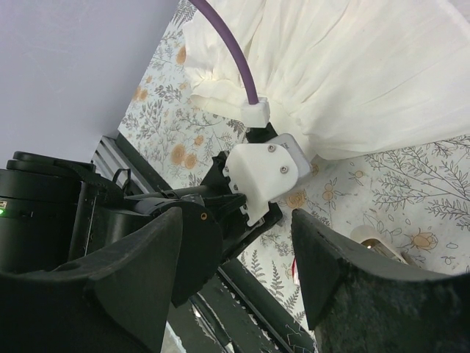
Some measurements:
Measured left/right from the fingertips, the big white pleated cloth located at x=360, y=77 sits 5.1 inches right.
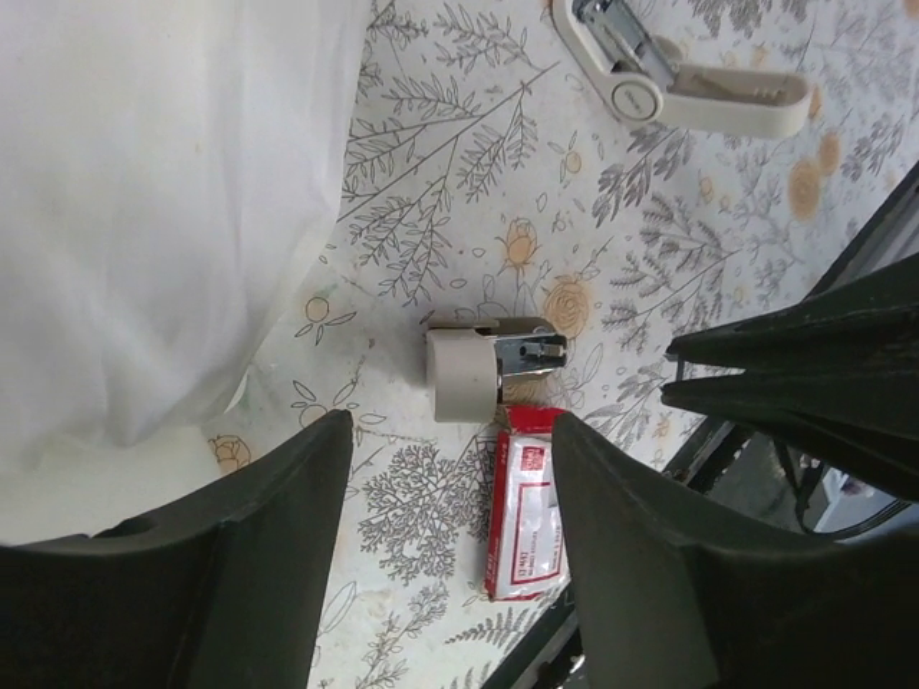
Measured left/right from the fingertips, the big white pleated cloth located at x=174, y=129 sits 2.5 inches left.
